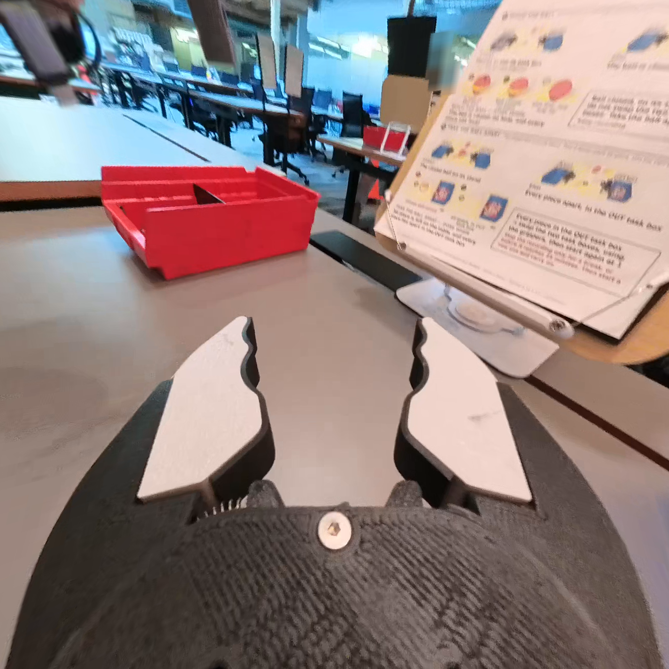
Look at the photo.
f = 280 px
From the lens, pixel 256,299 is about 40.8 centimetres away.
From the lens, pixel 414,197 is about 36.7 centimetres away.
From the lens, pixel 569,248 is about 27.8 centimetres away.
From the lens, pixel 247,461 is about 6.8 centimetres away.
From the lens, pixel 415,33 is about 139.2 centimetres away.
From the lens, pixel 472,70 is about 33.9 centimetres away.
